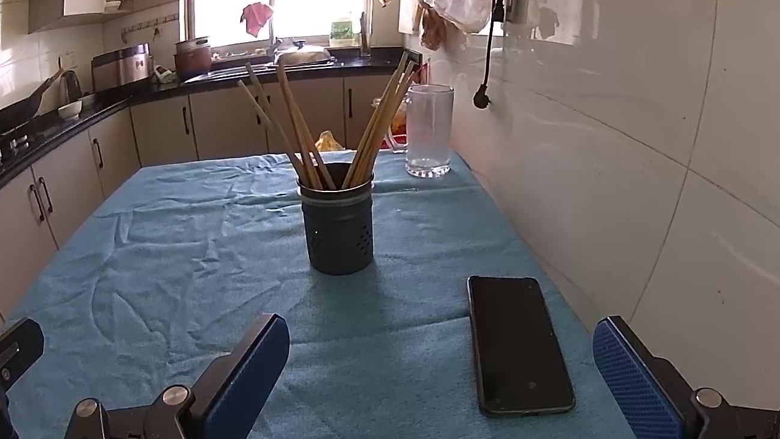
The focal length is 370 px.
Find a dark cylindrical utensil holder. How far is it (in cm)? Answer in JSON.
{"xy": [338, 219], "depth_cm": 35.5}
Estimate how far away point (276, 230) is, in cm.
45.4
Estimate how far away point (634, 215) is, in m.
0.41
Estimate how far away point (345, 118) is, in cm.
157.9
